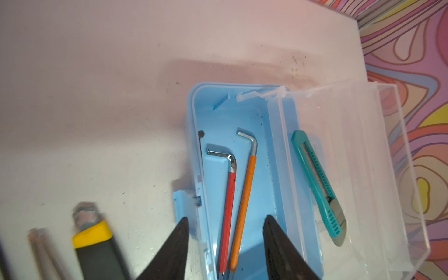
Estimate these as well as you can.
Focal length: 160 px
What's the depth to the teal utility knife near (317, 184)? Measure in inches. 8.1
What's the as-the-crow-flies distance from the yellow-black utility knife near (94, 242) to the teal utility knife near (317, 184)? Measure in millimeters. 264
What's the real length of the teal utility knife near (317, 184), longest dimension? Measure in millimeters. 156
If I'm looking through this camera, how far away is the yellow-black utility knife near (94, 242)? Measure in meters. 0.162
